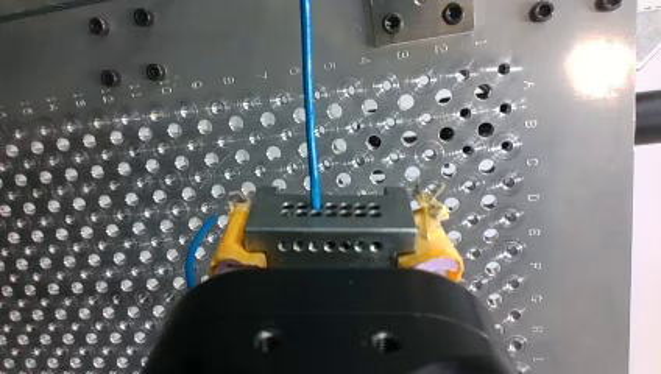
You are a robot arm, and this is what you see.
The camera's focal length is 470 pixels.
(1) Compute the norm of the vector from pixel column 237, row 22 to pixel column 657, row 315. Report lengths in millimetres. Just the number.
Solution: 307
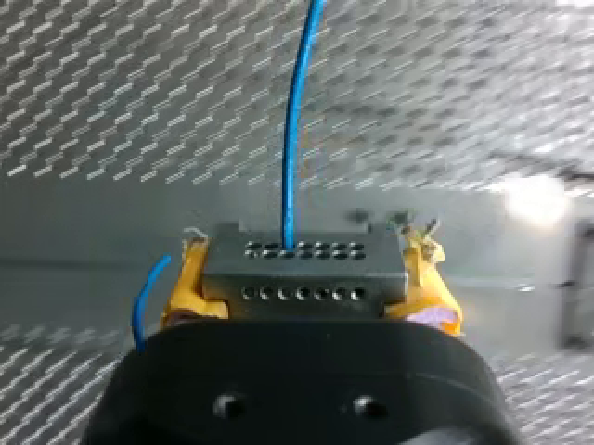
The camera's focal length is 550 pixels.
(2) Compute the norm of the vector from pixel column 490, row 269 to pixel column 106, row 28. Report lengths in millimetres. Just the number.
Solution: 329
